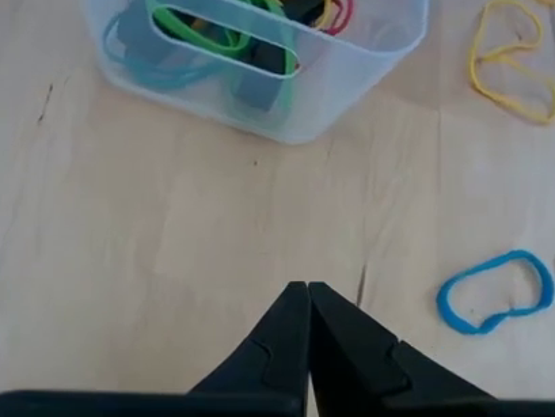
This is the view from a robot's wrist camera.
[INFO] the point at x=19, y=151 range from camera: 7 inches.
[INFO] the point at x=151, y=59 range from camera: 7 inches.
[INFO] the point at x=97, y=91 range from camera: 8 inches.
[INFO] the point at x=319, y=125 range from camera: 9 inches.
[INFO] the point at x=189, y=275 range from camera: 7 inches.
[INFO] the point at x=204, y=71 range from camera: 7 inches.
